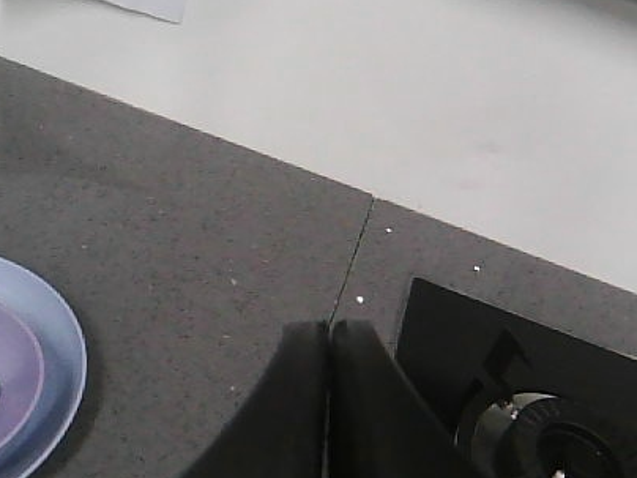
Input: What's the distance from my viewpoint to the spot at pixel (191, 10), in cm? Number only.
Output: 73.7
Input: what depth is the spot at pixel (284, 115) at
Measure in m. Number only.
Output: 0.780
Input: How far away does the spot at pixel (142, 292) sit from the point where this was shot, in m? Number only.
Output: 0.637
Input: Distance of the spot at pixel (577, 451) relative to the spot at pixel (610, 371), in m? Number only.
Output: 0.127
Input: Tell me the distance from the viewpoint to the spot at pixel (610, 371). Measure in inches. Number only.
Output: 26.5
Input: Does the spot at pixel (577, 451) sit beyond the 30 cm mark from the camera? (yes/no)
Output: yes
